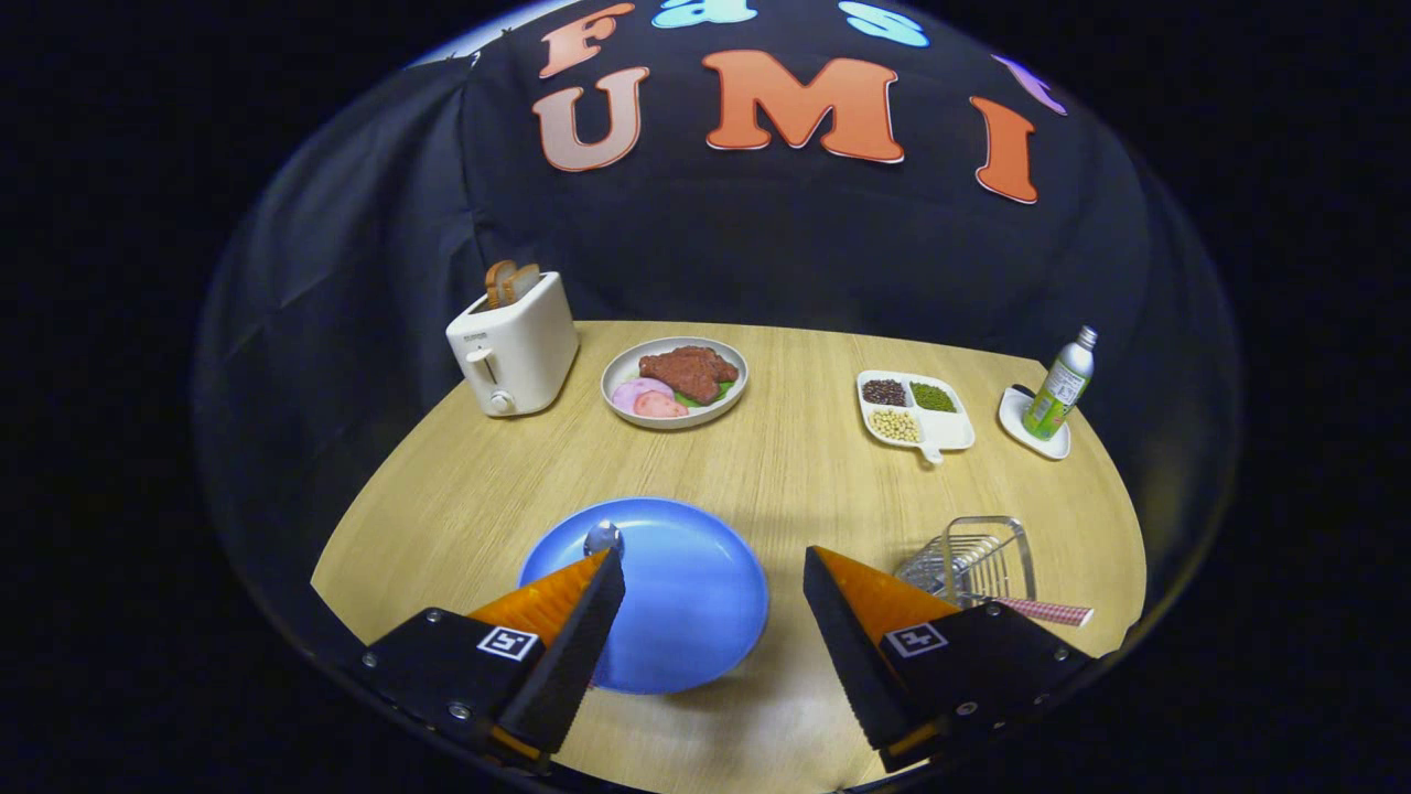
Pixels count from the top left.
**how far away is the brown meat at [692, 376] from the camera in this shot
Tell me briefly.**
Depth: 48.2 cm.

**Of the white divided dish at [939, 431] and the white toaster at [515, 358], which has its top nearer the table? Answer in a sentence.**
It's the white divided dish.

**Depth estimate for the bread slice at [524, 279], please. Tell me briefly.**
42.7 cm from the camera.

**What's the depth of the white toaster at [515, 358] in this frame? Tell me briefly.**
39.8 cm from the camera.

